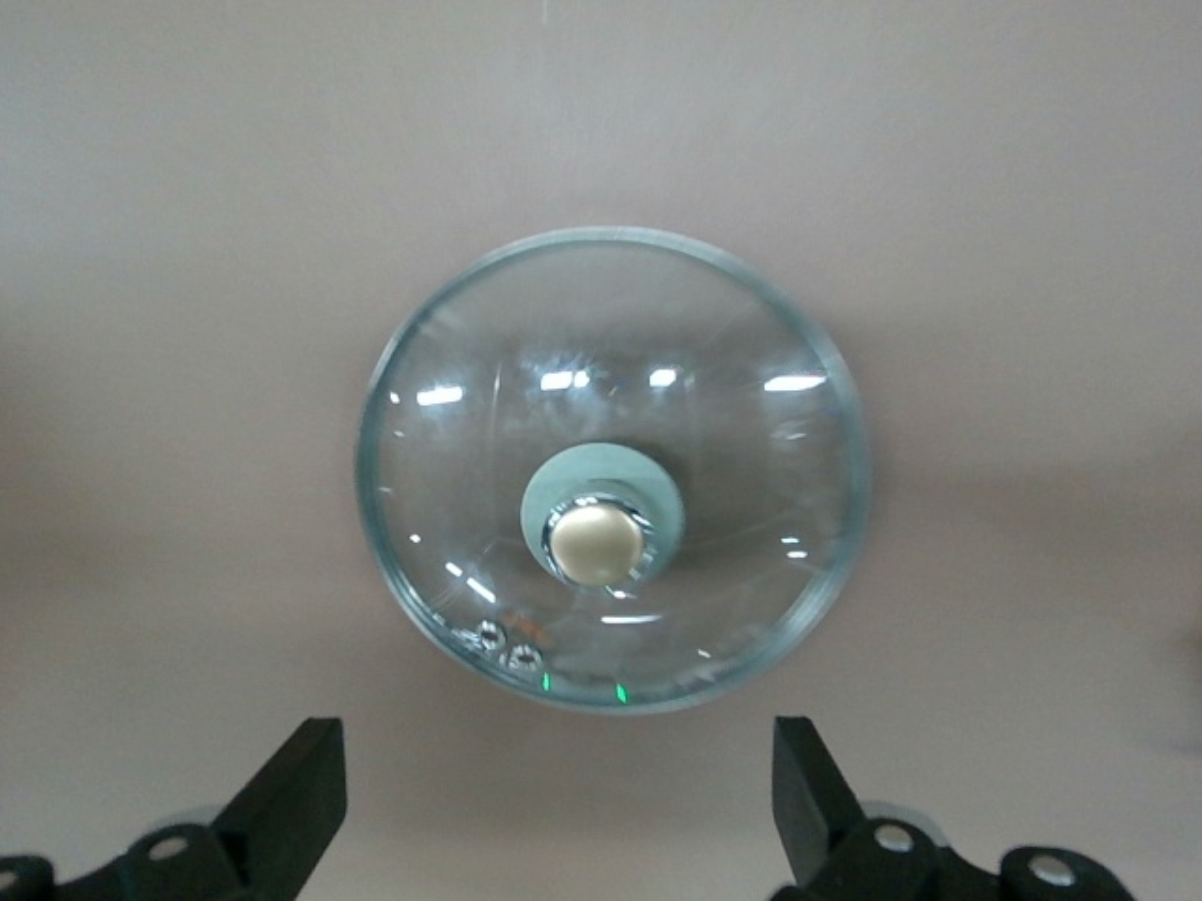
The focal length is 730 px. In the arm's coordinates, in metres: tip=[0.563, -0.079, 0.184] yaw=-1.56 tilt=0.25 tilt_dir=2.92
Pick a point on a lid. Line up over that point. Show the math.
Lid: at (611, 477)
Where the gripper would land: (599, 507)
Gap right in the picture ≈ 0.004 m
Gap up in the picture ≈ 0.008 m
Picture right, in the arm's axes = (cos(yaw), sin(yaw)) = (cos(-1.56), sin(-1.56)) = (0.011, -1.000)
Picture up, in the arm's axes = (-sin(yaw), cos(yaw)) = (1.000, 0.011)
Move = gap right · picture right + gap up · picture up = 0.004 · (0.011, -1.000) + 0.008 · (1.000, 0.011) = (0.008, -0.004) m
Target = tip + move = (0.563, -0.079) + (0.008, -0.004) = (0.571, -0.083) m
Distance to move = √(0.008² + (-0.004)²) = 0.009 m
Lined up to begin with (within 0.02 m)? 0.009 < 0.02, so yes
